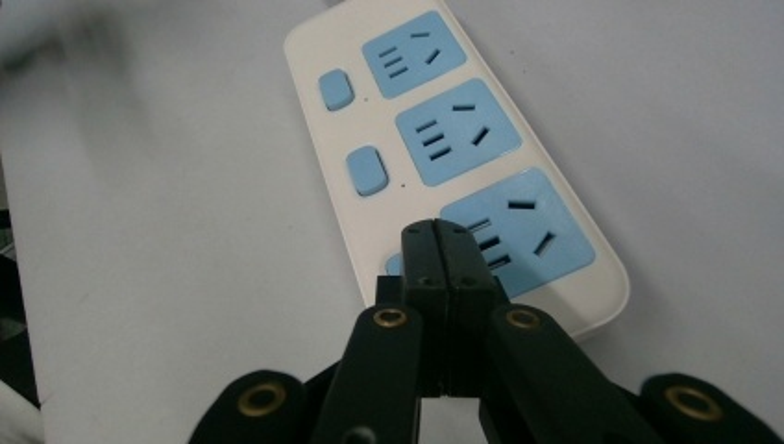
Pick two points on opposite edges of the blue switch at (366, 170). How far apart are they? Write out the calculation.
True span ≈ 1.1 cm
Edge pixels: (352, 175), (384, 165)
Span in the image = √((384 - 352)² + (175 - 165)²) = 34 px
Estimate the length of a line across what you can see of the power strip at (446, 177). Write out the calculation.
True span ≈ 7.0 cm
Edge pixels: (348, 244), (526, 124)
Span in the image = √((526 - 348)² + (244 - 124)²) = 215 px
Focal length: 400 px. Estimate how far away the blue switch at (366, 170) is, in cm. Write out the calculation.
Distance = focal length · true span / span in the image = 400 · 1.1 / 34 = 12.9 cm
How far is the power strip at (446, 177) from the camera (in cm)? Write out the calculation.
Distance = focal length · true span / span in the image = 400 · 7.0 / 215 = 13.0 cm
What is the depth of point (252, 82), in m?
0.221
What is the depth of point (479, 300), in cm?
7.3
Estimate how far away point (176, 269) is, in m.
0.184
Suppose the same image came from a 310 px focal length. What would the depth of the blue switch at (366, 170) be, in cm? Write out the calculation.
Distance = focal length · true span / span in the image = 310 · 1.1 / 34 = 10.0 cm
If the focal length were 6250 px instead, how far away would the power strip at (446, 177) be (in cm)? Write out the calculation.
Distance = focal length · true span / span in the image = 6250 · 7.0 / 215 = 203.5 cm
